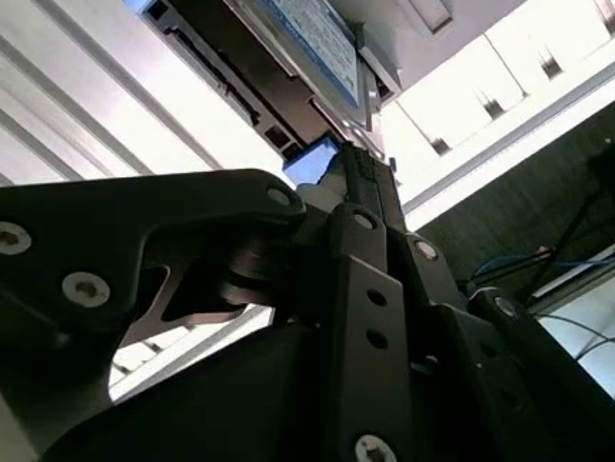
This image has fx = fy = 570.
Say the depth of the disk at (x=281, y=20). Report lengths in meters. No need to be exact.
About 0.20 meters
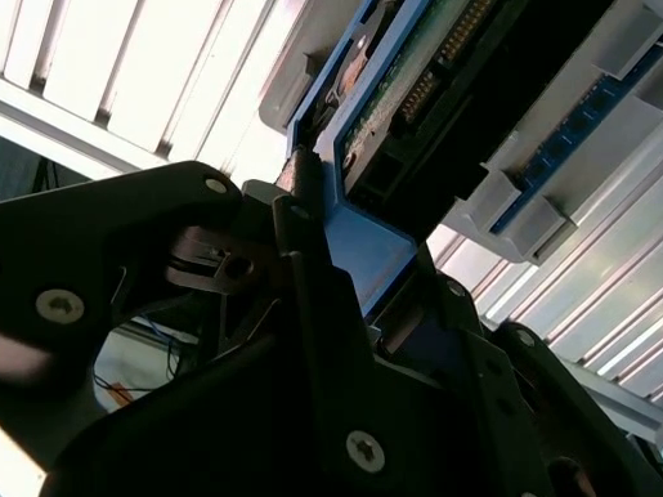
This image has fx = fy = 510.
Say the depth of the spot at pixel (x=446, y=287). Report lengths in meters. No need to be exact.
About 0.12 meters
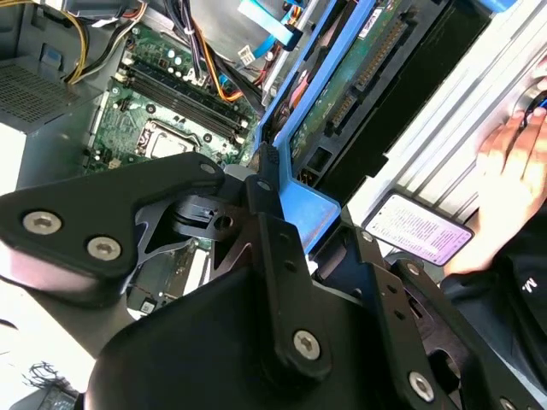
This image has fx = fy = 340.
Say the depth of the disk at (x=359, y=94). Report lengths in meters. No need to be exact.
About 0.12 meters
